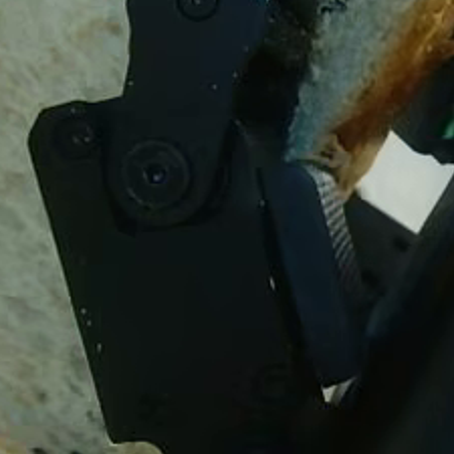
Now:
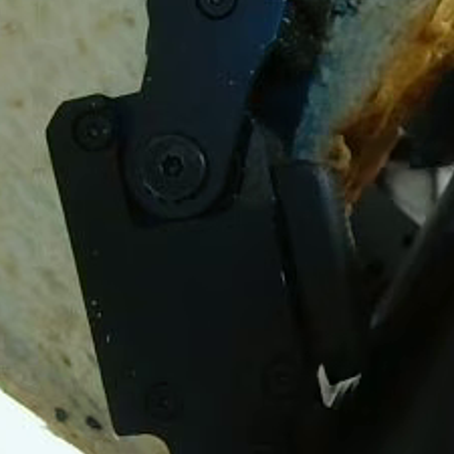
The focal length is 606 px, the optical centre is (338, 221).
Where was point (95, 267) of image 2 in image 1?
on the gripper
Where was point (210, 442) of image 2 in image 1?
on the gripper
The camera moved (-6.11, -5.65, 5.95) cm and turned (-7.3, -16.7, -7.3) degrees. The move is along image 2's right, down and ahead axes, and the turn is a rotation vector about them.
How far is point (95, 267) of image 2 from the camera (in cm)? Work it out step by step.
Same point in image 1: it moves with the camera, so can't triangulate
Estimated depth ≈ 7.6 cm
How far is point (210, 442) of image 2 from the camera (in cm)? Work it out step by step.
Same point in image 1: it moves with the camera, so can't triangulate
Estimated depth ≈ 7.6 cm
